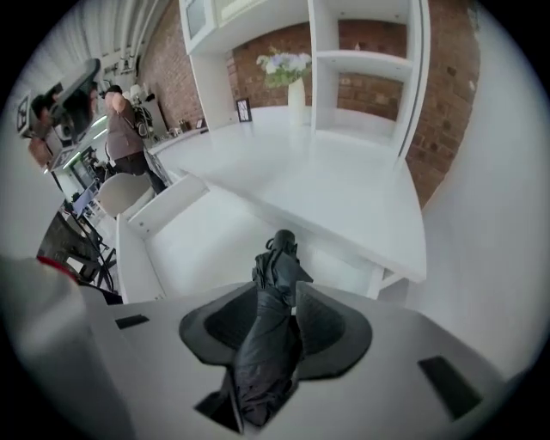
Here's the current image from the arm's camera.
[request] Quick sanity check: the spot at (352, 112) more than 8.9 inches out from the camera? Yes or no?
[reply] Yes
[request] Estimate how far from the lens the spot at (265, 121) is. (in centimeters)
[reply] Somewhere near 68.3 centimeters.
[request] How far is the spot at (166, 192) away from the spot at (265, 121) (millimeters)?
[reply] Just about 682 millimeters.
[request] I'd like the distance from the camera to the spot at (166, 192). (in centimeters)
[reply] Somewhere near 33.3 centimeters.
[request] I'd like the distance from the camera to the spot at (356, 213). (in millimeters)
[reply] Looks like 149 millimeters.
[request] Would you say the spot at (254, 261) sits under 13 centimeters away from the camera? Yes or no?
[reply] No
